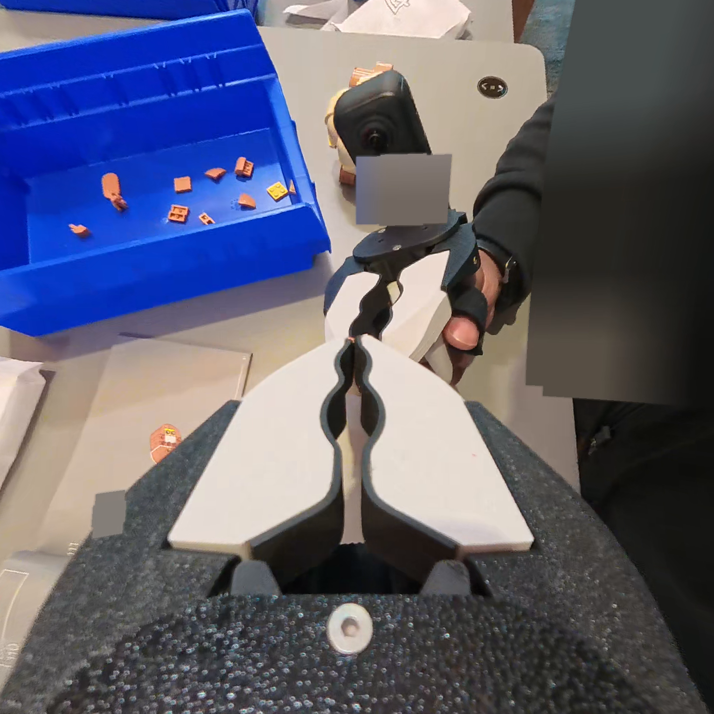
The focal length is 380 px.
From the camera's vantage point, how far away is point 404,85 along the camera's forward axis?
0.209m

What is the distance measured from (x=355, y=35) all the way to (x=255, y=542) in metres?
0.599

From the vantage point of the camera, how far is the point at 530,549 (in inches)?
2.42

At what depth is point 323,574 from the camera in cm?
28.2

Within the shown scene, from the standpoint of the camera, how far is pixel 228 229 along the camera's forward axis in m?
0.270

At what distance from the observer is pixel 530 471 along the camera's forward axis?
7.6 cm

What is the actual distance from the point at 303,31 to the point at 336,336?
491 millimetres

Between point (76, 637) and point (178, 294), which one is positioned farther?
point (178, 294)

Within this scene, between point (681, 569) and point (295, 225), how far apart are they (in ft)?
1.174

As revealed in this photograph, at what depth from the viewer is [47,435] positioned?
315 millimetres

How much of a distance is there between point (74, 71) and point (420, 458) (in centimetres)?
45.6

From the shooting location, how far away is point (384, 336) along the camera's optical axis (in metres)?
0.174

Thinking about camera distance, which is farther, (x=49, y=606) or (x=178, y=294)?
(x=178, y=294)

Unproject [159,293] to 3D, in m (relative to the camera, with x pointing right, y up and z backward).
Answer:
(-0.174, 0.055, -0.332)

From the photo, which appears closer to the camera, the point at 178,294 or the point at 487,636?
the point at 487,636

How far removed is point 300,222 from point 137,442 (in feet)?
0.738

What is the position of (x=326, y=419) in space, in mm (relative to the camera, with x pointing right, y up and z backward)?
(-8, -15, -91)

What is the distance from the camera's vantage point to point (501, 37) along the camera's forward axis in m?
0.603

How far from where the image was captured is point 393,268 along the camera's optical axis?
24.4 cm

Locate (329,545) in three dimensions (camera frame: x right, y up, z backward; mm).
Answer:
(-6, -38, -73)

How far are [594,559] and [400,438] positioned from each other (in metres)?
0.040
